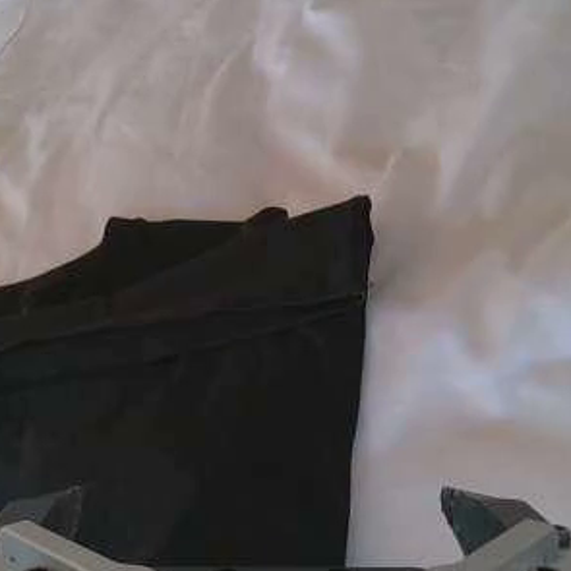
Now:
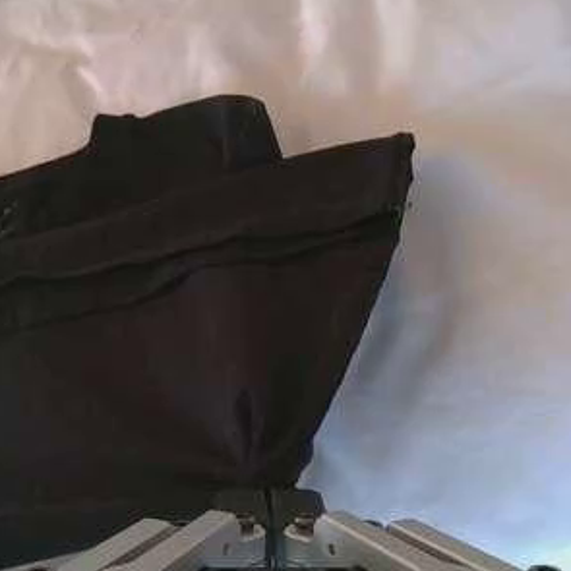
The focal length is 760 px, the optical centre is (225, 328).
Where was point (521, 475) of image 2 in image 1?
out of view
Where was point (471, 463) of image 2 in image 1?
out of view
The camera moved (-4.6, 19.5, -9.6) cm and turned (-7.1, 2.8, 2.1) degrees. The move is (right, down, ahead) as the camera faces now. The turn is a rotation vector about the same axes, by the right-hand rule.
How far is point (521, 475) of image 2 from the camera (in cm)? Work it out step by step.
Same point in image 1: out of view, so can't triangulate
Estimated depth ~ 27.6 cm
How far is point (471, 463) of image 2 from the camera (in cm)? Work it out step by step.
Same point in image 1: out of view, so can't triangulate
Estimated depth ~ 28.6 cm
